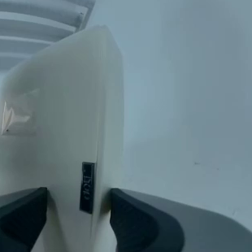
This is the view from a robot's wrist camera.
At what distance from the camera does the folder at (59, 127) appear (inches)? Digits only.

3.8

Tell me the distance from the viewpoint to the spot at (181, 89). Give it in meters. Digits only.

0.364

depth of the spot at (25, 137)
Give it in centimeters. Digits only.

9.8

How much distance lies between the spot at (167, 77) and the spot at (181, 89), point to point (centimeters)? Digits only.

6.2

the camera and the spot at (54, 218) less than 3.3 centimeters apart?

No

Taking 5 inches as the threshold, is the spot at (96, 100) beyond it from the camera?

No

